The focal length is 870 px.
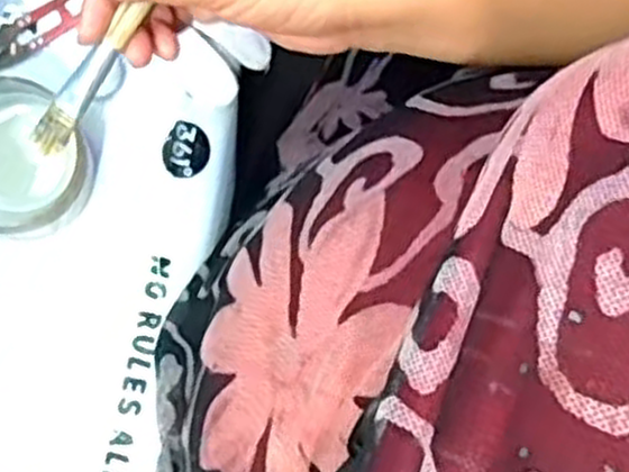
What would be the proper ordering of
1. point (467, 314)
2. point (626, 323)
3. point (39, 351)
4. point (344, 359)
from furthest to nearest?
1. point (39, 351)
2. point (344, 359)
3. point (467, 314)
4. point (626, 323)

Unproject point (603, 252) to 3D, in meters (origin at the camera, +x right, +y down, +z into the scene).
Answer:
(0.072, 0.004, 0.226)

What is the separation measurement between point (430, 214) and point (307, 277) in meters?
0.057

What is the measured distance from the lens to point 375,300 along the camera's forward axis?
331 mm

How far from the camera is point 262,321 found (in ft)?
1.197

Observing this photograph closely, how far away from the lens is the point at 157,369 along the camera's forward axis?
0.493 meters

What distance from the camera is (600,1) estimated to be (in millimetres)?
362

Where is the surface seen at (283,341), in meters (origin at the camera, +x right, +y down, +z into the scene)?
(-0.013, 0.042, 0.352)

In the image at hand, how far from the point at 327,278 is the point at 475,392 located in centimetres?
11.9

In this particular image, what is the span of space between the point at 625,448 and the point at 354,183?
18.2 cm

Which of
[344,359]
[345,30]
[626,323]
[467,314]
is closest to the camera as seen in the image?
[626,323]

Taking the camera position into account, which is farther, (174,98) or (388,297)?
(174,98)

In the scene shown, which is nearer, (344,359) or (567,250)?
(567,250)

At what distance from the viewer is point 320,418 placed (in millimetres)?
328

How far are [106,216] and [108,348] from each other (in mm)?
76

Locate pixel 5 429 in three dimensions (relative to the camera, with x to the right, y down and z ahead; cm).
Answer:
(-17.4, 10.9, 48.5)

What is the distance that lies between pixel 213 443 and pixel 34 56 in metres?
0.267

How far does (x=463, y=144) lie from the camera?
36.0 centimetres

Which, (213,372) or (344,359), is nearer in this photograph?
(344,359)

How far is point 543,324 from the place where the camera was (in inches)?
9.05

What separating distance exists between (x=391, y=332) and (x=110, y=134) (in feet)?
0.839

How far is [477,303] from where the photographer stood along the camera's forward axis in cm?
25.7

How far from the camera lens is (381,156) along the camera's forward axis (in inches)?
14.77
